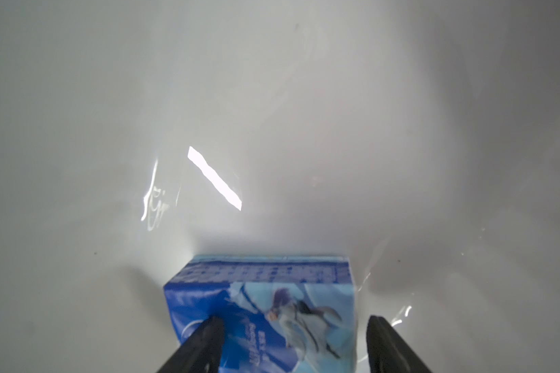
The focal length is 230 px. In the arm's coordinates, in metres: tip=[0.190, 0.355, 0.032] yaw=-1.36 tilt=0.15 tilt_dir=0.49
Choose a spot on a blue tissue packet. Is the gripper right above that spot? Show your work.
Blue tissue packet: at (277, 288)
Going straight down, the gripper lands at: (296, 329)
Gap right in the picture ≈ -0.007 m
Gap up in the picture ≈ 0.020 m
Picture right, in the arm's axes = (cos(yaw), sin(yaw)) = (cos(-1.36), sin(-1.36)) = (0.209, -0.978)
Picture up, in the arm's axes = (-sin(yaw), cos(yaw)) = (0.978, 0.209)
Move = gap right · picture right + gap up · picture up = -0.007 · (0.209, -0.978) + 0.020 · (0.978, 0.209) = (0.018, 0.011) m
Target = tip + move = (0.190, 0.355) + (0.018, 0.011) = (0.208, 0.366) m
Distance to move = √(0.018² + 0.011²) = 0.021 m
Lined up (within 0.02 m)? 0.021 ≥ 0.02, so no
